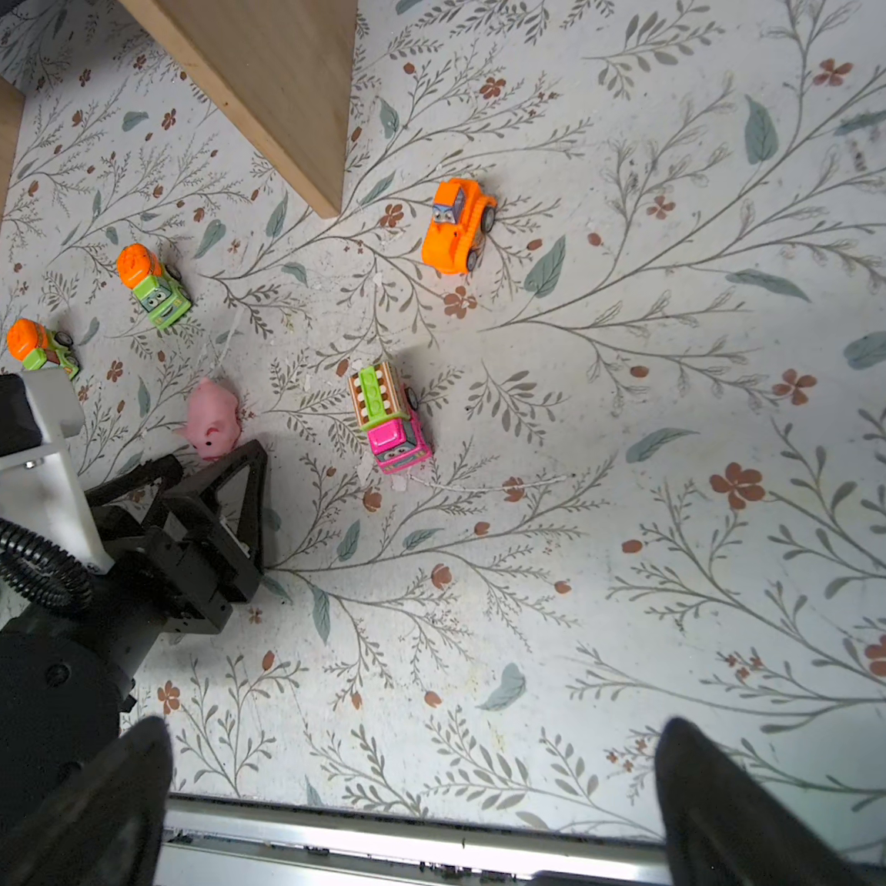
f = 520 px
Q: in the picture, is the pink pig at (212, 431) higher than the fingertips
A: Yes.
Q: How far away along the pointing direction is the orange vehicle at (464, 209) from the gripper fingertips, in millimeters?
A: Around 237mm forward.
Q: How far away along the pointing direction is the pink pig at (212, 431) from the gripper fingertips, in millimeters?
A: Around 237mm forward.
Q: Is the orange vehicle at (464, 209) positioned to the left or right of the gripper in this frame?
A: Should be right.
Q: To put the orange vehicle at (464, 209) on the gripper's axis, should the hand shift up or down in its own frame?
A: You'd move up.
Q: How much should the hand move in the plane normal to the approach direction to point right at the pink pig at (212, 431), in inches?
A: Move the gripper 4.9in to the left and 2.0in down.
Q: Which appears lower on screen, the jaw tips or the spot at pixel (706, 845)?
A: In the shot, the spot at pixel (706, 845) appears lower than the jaw tips.
